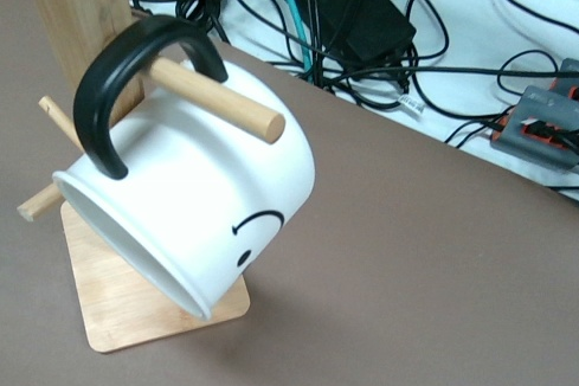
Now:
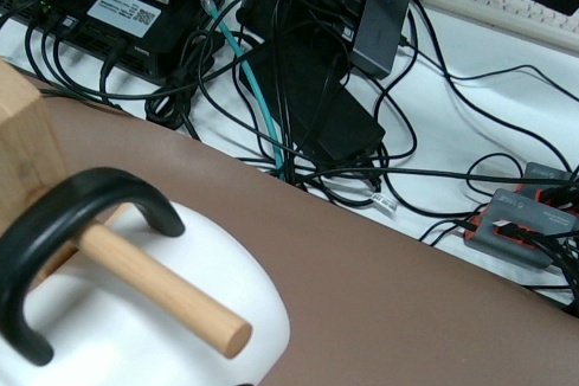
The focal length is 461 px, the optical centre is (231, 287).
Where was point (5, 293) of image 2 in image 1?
[95, 114]
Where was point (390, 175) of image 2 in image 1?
[418, 75]
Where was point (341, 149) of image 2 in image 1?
[370, 50]
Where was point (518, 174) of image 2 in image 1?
[552, 70]
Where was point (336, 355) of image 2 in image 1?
[359, 249]
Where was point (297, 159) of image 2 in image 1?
[326, 61]
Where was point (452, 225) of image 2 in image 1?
[479, 126]
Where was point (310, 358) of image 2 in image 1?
[334, 251]
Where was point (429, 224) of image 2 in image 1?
[455, 126]
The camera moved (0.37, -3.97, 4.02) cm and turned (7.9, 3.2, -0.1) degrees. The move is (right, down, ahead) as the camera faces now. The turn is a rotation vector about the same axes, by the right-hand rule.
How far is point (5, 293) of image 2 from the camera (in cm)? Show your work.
Same point in image 1: (95, 114)
Lens distortion: small
Without the rotation = (95, 114) rotated by (-7.9, -3.2, 0.1) degrees = (73, 181)
Shift in y = 181 - 293 = -112 px
Pixels from centre = 181 - 287 = -106 px
Depth = (focal length * move down - pixels from centre * move ahead) / shift = (461 * (-3.97) - (-106) * 4.02) / (-112) = (-1830.17 - (-426.12)) / (-112) = -1404.05 / (-112) = 12.5 cm
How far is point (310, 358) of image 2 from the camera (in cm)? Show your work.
Same point in image 1: (334, 251)
Lens distortion: small
Without the rotation = (334, 251) rotated by (-7.9, -3.2, 0.1) degrees = (307, 315)
Shift in y = 315 - 358 = -43 px
Pixels from centre = 315 - 287 = 28 px
Depth = (focal length * move down - pixels from centre * move ahead) / shift = (461 * (-3.97) - 28 * 4.02) / (-43) = (-1830.17 - 112.56) / (-43) = -1942.73 / (-43) = 45.2 cm
